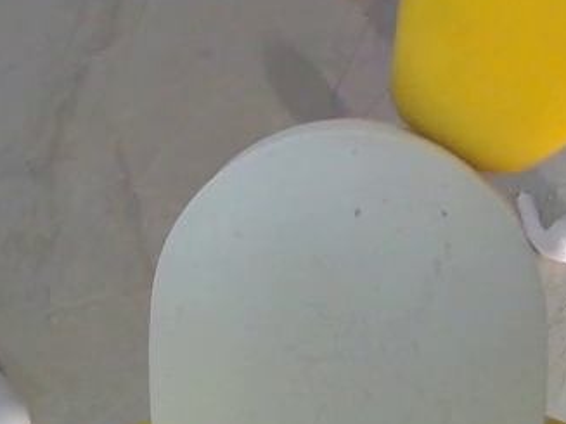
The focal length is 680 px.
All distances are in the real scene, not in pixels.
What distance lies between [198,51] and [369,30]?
0.077 meters

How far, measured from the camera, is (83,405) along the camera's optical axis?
0.246m

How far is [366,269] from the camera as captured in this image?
0.067m

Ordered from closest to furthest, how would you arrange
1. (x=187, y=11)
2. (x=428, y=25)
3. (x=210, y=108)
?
(x=428, y=25), (x=210, y=108), (x=187, y=11)

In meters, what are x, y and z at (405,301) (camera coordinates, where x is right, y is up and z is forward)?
(0.012, -0.009, 0.066)

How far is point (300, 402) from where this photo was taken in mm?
68

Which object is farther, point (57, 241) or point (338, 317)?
point (57, 241)

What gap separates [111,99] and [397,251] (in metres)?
0.251

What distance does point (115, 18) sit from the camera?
1.034 feet

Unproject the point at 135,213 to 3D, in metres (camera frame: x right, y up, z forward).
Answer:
(-0.057, -0.001, 0.274)

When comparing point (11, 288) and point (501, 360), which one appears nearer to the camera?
point (501, 360)

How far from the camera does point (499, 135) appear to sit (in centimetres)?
6.3

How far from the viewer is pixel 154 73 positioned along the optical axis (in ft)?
0.986

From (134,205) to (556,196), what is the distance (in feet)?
0.550

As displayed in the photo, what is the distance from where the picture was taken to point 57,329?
258 millimetres

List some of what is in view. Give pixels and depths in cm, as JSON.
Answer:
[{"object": "charging case", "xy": [347, 372], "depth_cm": 6.7}, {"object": "glossy white earbud", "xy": [558, 237], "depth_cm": 24.6}]

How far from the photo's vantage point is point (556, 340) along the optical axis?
23.9 cm
